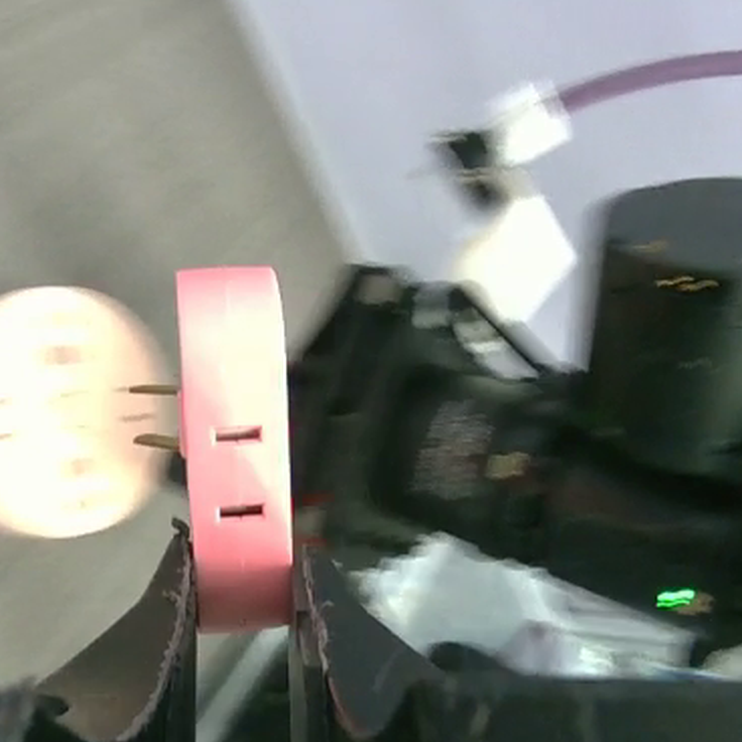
### Sorting items by how far they are from the camera, closest first, does the blurred round socket at (x=41, y=438) come after the plug at (x=234, y=448)?
yes

### Going to the plug at (x=234, y=448) after the blurred round socket at (x=41, y=438), would the gripper head left or right?
right

### Suppose I flip the picture like a mirror. Where does the blurred round socket at (x=41, y=438) land relative to the plug at (x=234, y=448): right or left?
right

### If the camera moved only as far as the blurred round socket at (x=41, y=438) is away, would it still fall short of the plug at (x=234, y=448)?
no

